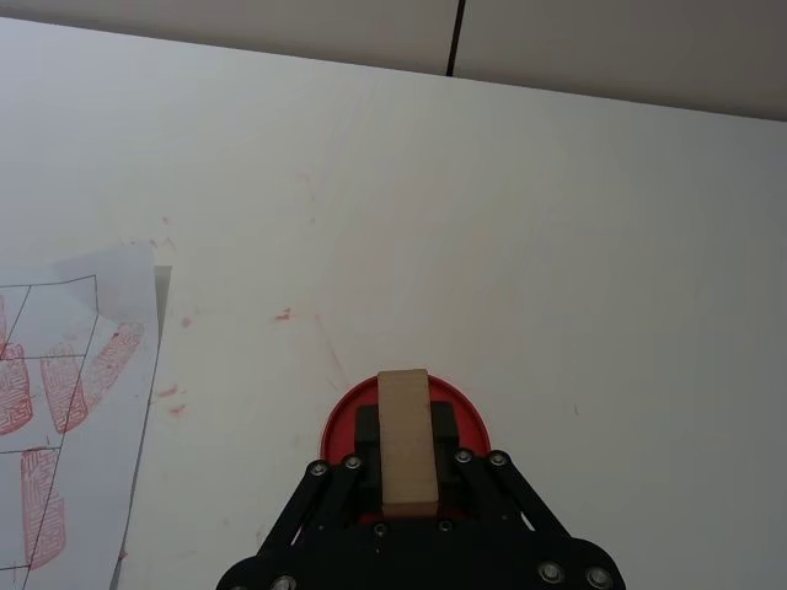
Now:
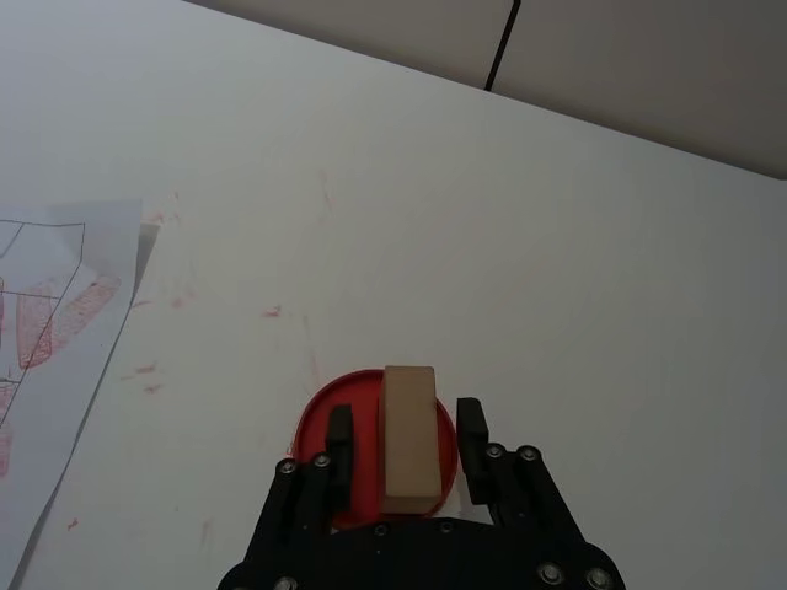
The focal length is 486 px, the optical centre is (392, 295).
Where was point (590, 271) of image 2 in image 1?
[591, 225]
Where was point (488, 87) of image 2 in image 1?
[450, 72]
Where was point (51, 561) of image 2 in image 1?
out of view
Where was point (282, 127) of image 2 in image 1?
[263, 146]
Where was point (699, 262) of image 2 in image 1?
[689, 197]
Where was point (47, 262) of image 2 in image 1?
[63, 321]
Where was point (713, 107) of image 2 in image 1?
[670, 49]
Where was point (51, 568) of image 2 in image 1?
out of view
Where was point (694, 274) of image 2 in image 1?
[688, 209]
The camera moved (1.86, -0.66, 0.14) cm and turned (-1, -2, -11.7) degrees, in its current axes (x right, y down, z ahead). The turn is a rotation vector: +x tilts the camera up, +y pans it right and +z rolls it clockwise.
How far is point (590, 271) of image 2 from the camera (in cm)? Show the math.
In image 1: (591, 225)
Lens distortion: small
With the camera's turn undone = (591, 225) rotated by (1, 2, 11.7) degrees = (623, 260)
Parallax in x = 623 - 590 = 33 px
Pixels from centre = 623 - 392 = 231 px
Depth = (focal length * move right - pixels from centre * move ahead) / parallax = (486 * 1.86 - 231 * 0.14) / 33 = (903.96 - 32.34) / 33 = 871.62 / 33 = 26.4 cm
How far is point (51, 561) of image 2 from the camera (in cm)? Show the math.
In image 1: out of view, so can't triangulate
Estimated depth: about 16.6 cm
